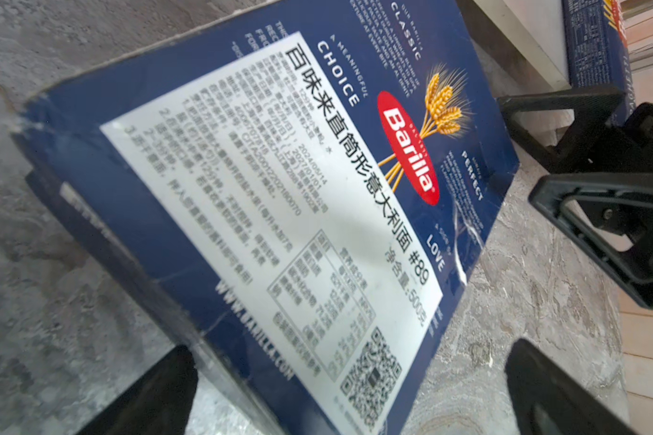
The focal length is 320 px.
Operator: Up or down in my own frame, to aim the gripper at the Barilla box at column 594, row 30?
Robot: Up.
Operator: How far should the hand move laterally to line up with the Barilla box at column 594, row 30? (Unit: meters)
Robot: 0.240 m to the right.
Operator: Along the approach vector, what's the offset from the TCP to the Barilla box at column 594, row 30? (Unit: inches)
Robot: 10.9 in.
